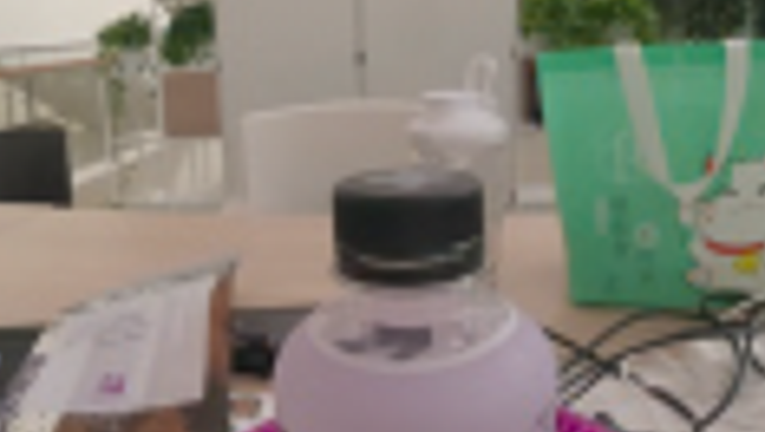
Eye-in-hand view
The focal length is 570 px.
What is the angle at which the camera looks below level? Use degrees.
18
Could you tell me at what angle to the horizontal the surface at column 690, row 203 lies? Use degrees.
88
